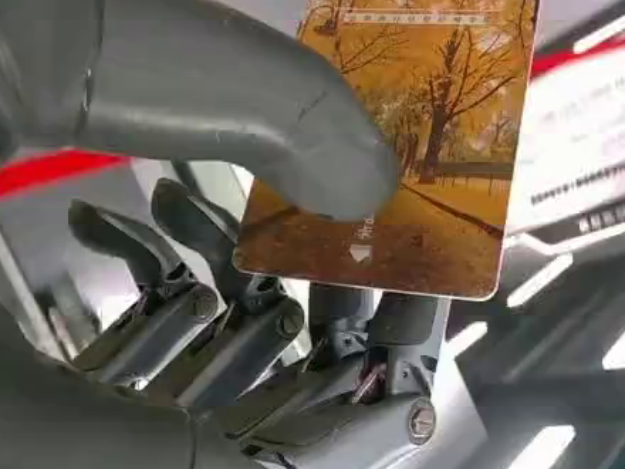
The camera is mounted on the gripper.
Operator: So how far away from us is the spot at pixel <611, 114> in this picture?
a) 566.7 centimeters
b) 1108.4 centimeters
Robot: a
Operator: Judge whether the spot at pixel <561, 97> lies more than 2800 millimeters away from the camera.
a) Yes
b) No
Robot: a
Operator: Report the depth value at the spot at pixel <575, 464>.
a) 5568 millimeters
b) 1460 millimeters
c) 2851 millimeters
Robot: c
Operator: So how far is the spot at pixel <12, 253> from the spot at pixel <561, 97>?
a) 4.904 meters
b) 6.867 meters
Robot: a
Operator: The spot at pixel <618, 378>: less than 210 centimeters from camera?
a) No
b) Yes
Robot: a
